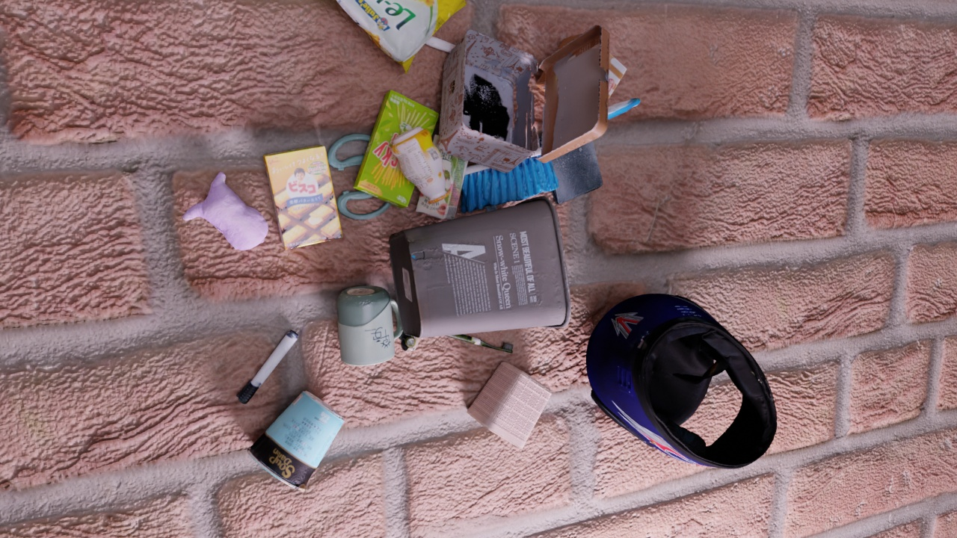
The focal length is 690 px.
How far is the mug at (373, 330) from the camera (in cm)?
105.7
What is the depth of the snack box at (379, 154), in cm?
102.9
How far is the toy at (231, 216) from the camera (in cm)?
96.7
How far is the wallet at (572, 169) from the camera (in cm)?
116.6
